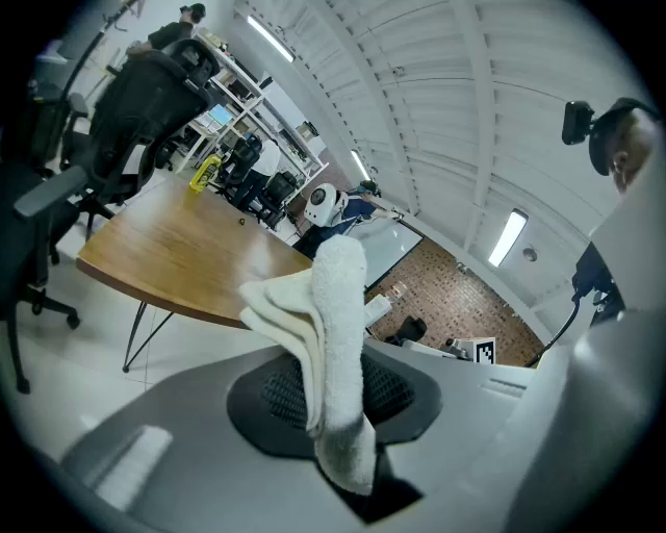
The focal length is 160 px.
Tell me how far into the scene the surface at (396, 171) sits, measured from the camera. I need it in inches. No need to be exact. Close to 119 in.
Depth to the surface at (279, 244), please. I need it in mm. About 786 mm.
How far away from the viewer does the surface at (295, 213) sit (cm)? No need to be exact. Maybe 599 cm.
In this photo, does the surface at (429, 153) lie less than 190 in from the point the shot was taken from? yes
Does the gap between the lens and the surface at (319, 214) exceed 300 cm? no
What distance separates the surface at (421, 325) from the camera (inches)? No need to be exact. I'd say 94 in.
